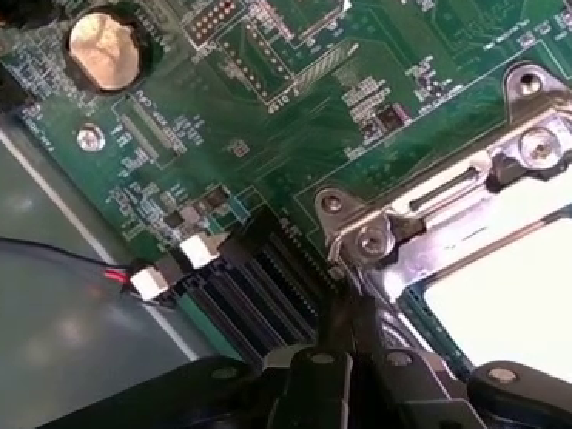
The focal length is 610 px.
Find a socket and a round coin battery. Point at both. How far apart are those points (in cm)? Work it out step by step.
Socket: at (423, 222), depth: about 14.8 cm
Round coin battery: at (102, 48), depth: about 15.4 cm
Offset in the image plane: about 9.1 cm
Depth offset = 15.4 - 14.8 = 0.6 cm
Total distance = sqrt(offset in the image plane^2 + depth offset^2) = sqrt(9.1^2 + 0.6^2) = 9.1 cm
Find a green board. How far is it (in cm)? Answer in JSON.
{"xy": [316, 5], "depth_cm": 14.1}
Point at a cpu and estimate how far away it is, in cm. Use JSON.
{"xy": [546, 290], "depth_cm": 14.4}
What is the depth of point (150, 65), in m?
0.159
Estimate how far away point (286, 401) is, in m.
0.093
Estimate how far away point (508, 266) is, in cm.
14.4
